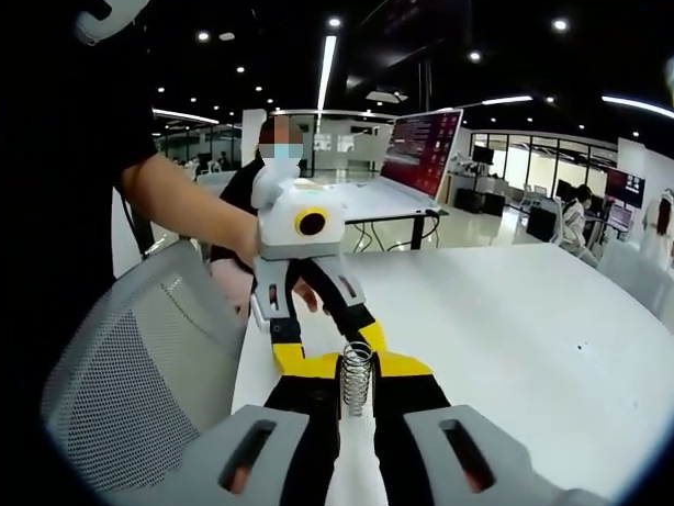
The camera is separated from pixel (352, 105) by 196.3 in.
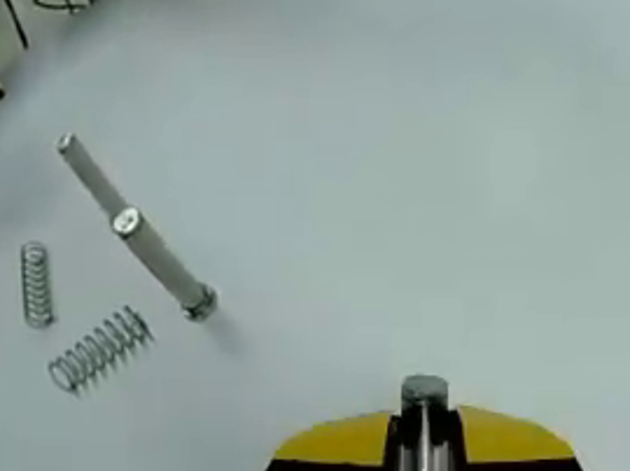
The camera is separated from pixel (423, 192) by 8.3 in.
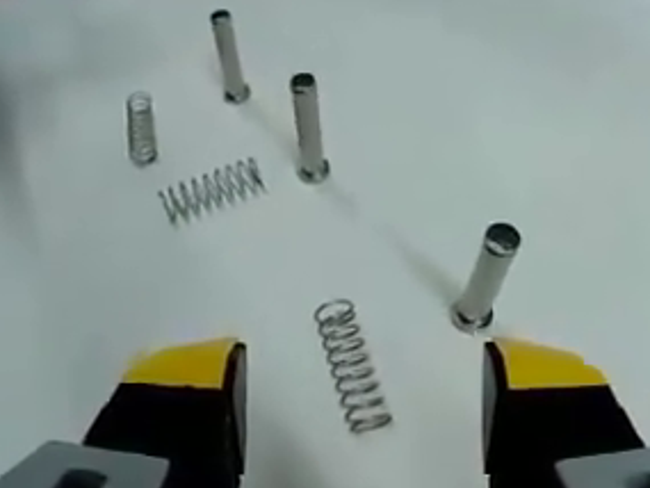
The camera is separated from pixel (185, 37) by 13.1 in.
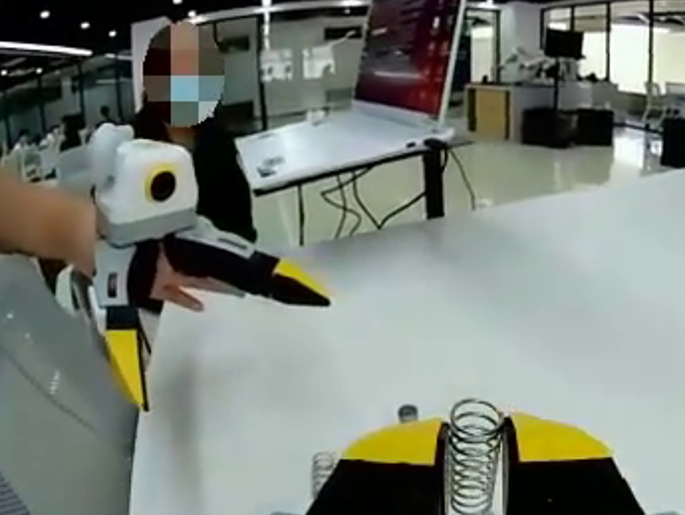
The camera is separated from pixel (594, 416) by 9.8 in.
